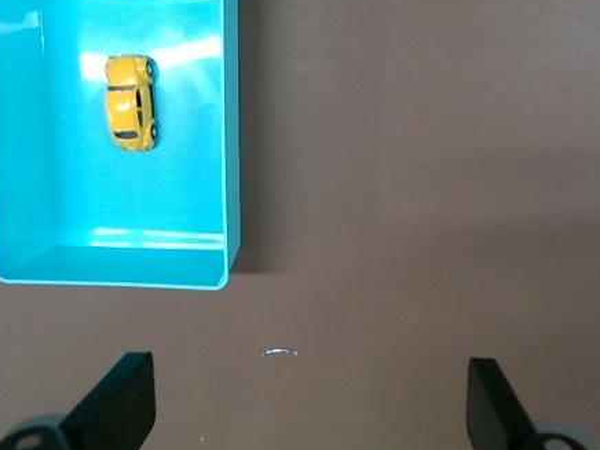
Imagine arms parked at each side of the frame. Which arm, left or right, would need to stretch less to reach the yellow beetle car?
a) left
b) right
a
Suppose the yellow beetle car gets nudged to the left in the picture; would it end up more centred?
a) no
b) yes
a
